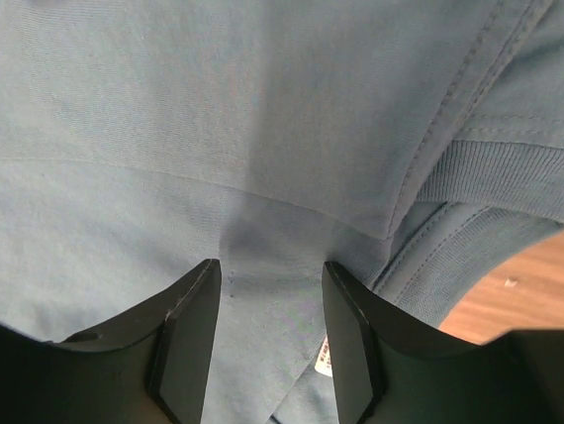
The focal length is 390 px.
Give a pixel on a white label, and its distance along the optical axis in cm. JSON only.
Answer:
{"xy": [322, 356], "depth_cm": 17.0}

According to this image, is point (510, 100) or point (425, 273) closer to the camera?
point (510, 100)

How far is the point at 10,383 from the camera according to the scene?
38mm

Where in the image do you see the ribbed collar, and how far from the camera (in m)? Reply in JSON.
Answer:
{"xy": [513, 177], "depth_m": 0.119}

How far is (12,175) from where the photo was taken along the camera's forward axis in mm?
183

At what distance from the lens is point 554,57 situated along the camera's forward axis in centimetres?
10.8

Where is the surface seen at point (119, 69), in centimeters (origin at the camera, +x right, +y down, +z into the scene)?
(-6.3, -5.5, 15.1)

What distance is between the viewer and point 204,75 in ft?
0.462

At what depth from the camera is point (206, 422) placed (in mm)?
213

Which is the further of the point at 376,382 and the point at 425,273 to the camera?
the point at 425,273

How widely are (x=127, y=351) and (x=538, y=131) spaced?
0.402ft

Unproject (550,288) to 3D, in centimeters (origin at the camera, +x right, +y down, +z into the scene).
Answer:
(9.1, 2.6, 13.1)

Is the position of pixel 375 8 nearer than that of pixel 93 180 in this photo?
Yes

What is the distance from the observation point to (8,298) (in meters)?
0.212

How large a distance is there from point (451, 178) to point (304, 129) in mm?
51

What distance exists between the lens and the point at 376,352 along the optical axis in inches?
2.79

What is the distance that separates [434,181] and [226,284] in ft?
0.309

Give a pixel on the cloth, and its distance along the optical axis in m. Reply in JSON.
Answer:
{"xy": [256, 133], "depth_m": 0.142}

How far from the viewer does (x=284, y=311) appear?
167 mm

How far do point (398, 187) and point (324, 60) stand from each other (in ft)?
0.158
